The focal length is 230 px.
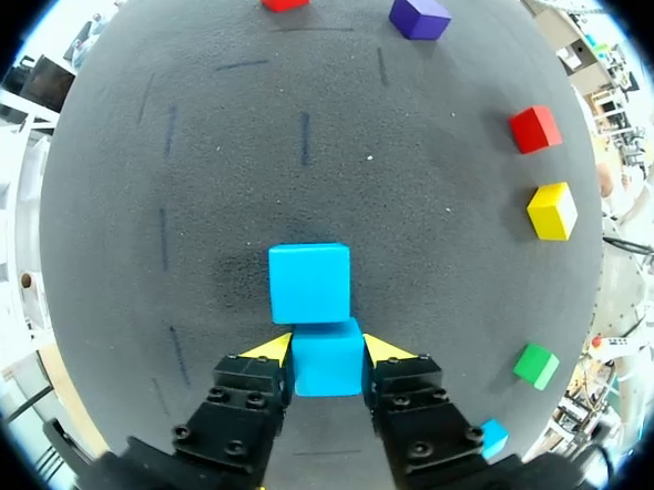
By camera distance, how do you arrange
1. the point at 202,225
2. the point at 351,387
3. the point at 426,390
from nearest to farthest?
1. the point at 426,390
2. the point at 351,387
3. the point at 202,225

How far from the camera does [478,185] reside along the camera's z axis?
0.392 ft

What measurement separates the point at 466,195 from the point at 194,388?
0.211m

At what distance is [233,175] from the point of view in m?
0.111

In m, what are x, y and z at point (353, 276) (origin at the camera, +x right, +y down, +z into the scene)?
(0.013, 0.016, 0.117)

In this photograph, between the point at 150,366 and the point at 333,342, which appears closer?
the point at 333,342

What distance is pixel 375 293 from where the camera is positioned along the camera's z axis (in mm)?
118

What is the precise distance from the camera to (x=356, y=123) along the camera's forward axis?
114 millimetres

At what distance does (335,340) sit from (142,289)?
0.394 feet

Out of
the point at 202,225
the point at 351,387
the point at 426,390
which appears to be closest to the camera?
the point at 426,390

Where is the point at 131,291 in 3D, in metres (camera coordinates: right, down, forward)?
(-0.126, 0.029, 0.109)

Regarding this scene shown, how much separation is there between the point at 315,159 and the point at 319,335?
0.084m

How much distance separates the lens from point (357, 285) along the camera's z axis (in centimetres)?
11.7

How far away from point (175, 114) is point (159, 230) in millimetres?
73

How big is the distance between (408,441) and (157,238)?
14.7 cm

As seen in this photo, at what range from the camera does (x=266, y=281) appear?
0.114 metres

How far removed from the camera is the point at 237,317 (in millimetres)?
114

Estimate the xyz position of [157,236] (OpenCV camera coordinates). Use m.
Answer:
(-0.098, -0.005, 0.109)

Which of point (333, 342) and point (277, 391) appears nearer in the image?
point (277, 391)

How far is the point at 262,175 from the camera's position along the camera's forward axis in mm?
112

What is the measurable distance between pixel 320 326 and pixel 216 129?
118 mm

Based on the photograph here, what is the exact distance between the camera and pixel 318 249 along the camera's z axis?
8.6 centimetres

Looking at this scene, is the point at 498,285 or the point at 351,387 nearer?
the point at 351,387
